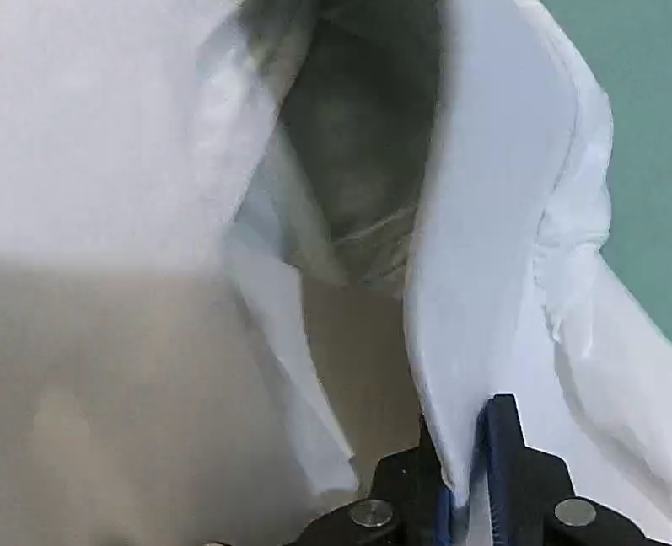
Operator: Which one is more in the foreground, the spot at pixel <68, 484> or the spot at pixel <147, 88>?
Robot: the spot at pixel <68, 484>
Operator: Let me know the depth of the spot at pixel <159, 281>. In m, please.
Robot: 0.124 meters
Operator: Camera-to-spot at pixel <131, 252> range? In m, please.
Robot: 0.123 meters
Operator: The spot at pixel <502, 420> — depth? In m, please.
Robot: 0.100 meters
Operator: Find the depth of the spot at pixel <366, 457>. In m, please.
Robot: 0.131 meters
